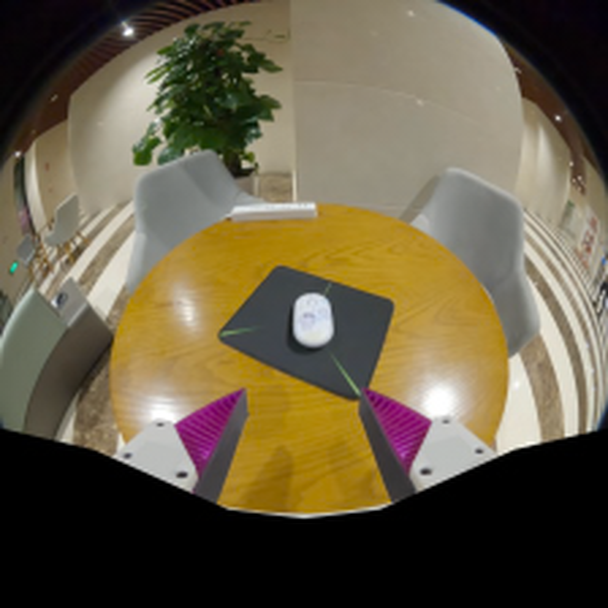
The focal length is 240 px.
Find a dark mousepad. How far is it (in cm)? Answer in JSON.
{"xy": [261, 329], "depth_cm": 37.8}
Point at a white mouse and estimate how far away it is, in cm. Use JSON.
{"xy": [313, 321], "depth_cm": 35.3}
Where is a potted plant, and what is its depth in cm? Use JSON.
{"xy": [229, 107], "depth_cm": 93.3}
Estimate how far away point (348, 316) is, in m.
0.393
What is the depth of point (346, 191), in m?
1.035
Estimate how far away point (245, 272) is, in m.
0.476
